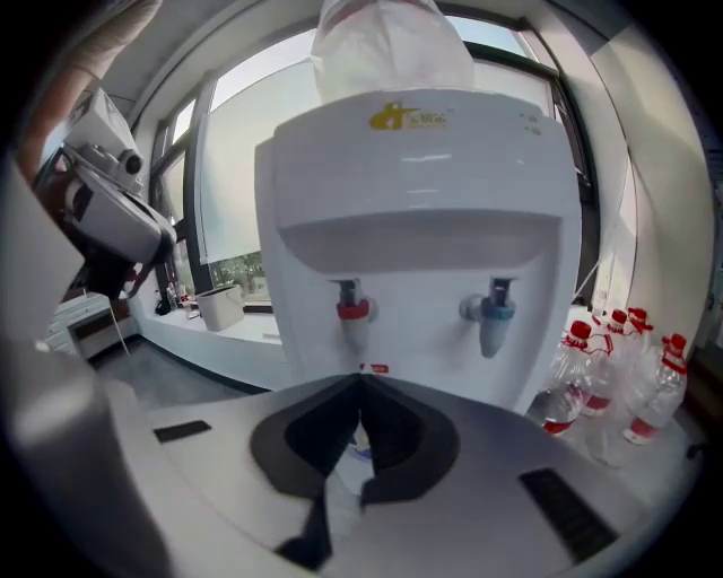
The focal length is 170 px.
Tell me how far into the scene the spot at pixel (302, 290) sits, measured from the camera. It's 16.0cm away.
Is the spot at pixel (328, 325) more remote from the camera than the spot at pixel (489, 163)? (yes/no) yes
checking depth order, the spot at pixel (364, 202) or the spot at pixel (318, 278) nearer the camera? Pretty sure it's the spot at pixel (364, 202).
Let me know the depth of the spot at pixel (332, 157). Its depth is about 10.8cm.
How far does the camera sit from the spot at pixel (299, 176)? 11.8cm or so.
